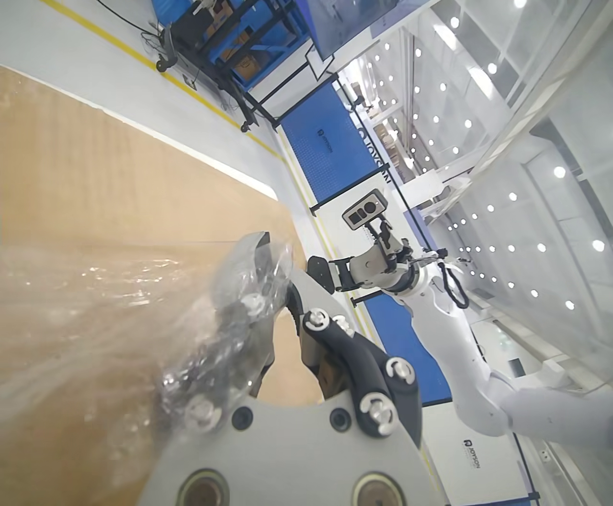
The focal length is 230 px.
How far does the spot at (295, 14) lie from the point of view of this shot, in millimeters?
~1778 mm
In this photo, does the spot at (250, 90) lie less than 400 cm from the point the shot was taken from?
Yes
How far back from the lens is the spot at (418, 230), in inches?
~107.0 in
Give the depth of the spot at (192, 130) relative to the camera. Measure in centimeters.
~165.4 cm
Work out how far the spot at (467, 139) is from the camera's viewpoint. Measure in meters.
~4.558 m
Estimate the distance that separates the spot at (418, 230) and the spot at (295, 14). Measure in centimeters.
~244.1 cm
